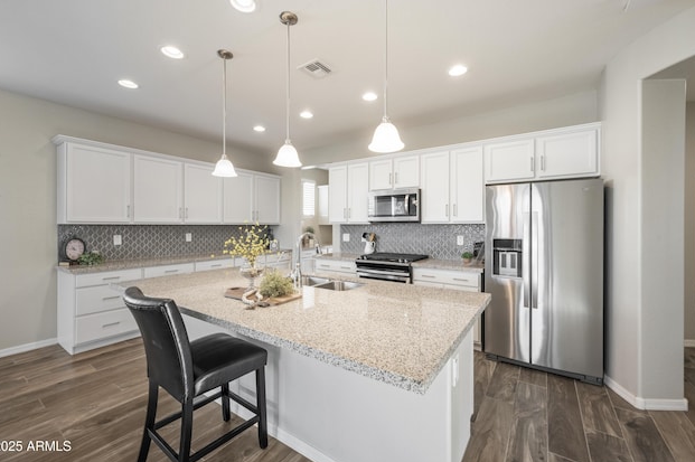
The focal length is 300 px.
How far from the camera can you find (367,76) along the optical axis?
2.73 m

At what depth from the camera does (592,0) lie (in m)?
1.82

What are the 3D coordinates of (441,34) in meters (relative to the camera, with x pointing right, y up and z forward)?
(0.68, 1.42, 2.13)

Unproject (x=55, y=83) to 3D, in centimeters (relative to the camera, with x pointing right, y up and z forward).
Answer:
(-285, 144, 291)

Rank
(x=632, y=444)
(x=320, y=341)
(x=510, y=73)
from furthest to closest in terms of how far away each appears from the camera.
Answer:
(x=510, y=73), (x=632, y=444), (x=320, y=341)

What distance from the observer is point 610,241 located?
2516 millimetres

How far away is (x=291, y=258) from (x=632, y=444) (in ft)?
15.0

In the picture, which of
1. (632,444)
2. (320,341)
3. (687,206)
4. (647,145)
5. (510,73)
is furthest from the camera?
(687,206)

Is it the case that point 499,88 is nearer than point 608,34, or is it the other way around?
point 608,34

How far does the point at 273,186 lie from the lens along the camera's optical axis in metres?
5.53

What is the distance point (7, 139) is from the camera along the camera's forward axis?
3144mm

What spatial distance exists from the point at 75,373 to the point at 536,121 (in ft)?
17.7

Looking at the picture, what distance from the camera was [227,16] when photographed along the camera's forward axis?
6.41ft

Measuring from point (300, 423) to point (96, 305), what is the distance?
295 cm

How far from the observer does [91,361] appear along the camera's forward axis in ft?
9.97

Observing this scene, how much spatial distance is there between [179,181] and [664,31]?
201 inches

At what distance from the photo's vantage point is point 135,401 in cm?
236

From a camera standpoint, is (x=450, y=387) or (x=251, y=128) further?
(x=251, y=128)

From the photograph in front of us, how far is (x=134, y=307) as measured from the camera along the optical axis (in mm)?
1441

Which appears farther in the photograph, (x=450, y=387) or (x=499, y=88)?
(x=499, y=88)

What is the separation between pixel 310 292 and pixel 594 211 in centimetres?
248

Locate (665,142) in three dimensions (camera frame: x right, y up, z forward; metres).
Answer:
(2.32, 0.65, 2.13)

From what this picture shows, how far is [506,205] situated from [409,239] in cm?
157
